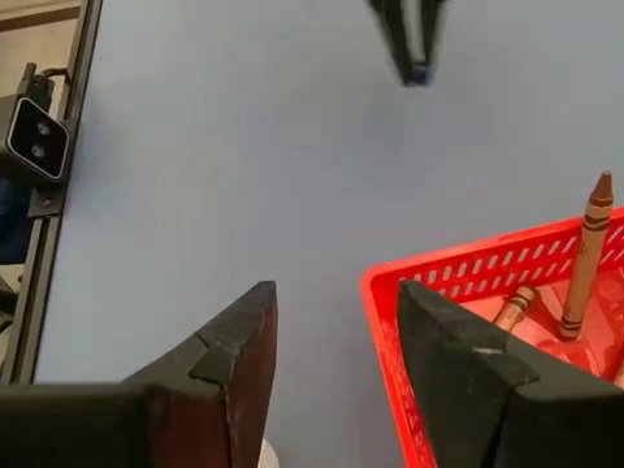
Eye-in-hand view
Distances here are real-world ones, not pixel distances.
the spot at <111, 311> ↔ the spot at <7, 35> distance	1936 mm
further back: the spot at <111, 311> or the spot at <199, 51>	the spot at <199, 51>
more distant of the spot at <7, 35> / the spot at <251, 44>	the spot at <7, 35>
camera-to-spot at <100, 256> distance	270 mm
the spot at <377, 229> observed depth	253 mm
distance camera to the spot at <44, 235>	278 mm
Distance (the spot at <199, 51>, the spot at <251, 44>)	43 mm
